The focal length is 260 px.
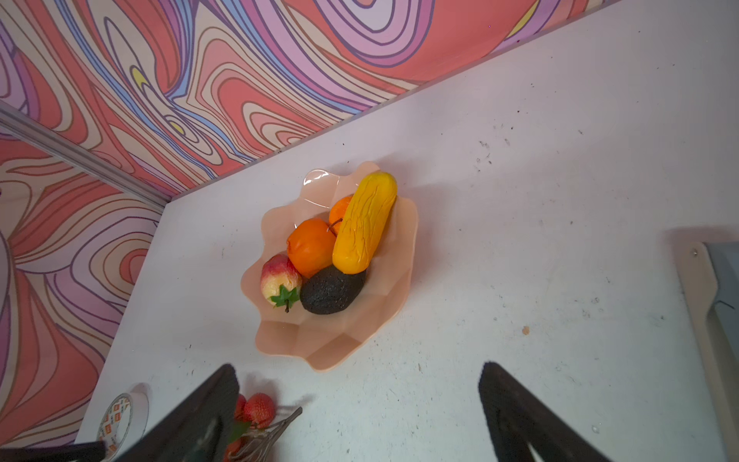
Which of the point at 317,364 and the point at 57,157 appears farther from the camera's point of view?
the point at 57,157

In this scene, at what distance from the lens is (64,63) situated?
472 millimetres

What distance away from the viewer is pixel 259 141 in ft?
1.992

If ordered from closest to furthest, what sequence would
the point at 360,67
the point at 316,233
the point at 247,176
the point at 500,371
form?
the point at 500,371 < the point at 316,233 < the point at 360,67 < the point at 247,176

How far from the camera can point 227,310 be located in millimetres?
450

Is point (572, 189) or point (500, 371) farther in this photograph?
point (572, 189)

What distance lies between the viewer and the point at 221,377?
8.5 centimetres

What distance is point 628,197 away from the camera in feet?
0.839

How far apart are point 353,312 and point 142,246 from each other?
2.356ft

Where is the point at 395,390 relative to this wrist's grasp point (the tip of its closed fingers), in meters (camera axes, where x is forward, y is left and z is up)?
(0.186, -0.044, -0.113)

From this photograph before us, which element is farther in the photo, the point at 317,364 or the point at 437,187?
the point at 437,187

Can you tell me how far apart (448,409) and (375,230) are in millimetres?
183

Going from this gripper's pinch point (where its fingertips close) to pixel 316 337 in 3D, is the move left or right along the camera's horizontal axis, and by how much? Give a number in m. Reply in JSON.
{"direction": "left", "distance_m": 0.046}

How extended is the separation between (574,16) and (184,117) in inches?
28.46

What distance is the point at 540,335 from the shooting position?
0.243m

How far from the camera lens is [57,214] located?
586 mm

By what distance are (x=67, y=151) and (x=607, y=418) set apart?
1.017 meters

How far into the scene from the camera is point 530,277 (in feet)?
0.873

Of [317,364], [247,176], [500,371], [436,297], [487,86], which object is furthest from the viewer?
[247,176]

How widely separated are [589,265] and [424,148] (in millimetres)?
242

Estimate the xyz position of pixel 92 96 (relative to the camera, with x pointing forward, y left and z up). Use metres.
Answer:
(0.521, 0.531, 0.253)

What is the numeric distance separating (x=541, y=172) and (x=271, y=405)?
1.392ft

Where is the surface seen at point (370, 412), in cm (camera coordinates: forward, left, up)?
(28.3, -1.7, -18.8)

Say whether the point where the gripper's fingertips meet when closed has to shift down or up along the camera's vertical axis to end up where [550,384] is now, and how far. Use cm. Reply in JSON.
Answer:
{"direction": "down", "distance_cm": 7.7}

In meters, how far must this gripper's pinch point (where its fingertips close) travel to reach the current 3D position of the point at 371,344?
0.233

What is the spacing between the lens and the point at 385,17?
40.5cm

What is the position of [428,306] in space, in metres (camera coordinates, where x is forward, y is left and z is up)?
(0.300, -0.085, -0.084)
